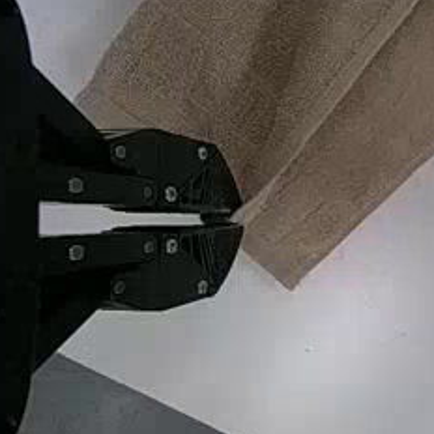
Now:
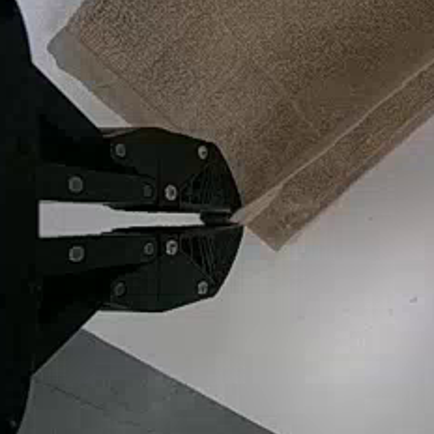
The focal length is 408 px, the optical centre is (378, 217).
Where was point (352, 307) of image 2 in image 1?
[350, 342]
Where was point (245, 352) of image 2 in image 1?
[256, 388]
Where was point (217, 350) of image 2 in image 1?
[231, 388]
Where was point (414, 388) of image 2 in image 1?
[401, 408]
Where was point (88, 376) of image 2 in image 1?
[35, 412]
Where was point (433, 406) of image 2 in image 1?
[417, 424]
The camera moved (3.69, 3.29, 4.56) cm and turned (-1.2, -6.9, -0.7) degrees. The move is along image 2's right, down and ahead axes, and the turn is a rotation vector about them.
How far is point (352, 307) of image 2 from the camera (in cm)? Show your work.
Match in image 1: (350, 342)
Lens distortion: small
With the camera's turn undone = (350, 342) rotated by (1.2, 6.9, 0.7) degrees = (398, 333)
Shift in x = 398 − 352 = 46 px
Pixels from centre = 398 − 378 = 20 px
Depth = (focal length × move right − pixels from centre × move ahead) / shift = (408 × 3.69 − 20 × 4.56) / 46 = (1505.52 − 91.2) / 46 = 1414.32 / 46 = 30.7 cm
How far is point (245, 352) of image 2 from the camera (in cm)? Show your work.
Match in image 1: (256, 388)
Lens distortion: small
With the camera's turn undone = (256, 388) rotated by (1.2, 6.9, 0.7) degrees = (307, 372)
Shift in x = 307 − 245 = 62 px
Pixels from centre = 307 − 378 = -71 px
Depth = (focal length × move right − pixels from centre × move ahead) / shift = (408 × 3.69 − (-71) × 4.56) / 62 = (1505.52 − (-323.76)) / 62 = 1829.28 / 62 = 29.5 cm
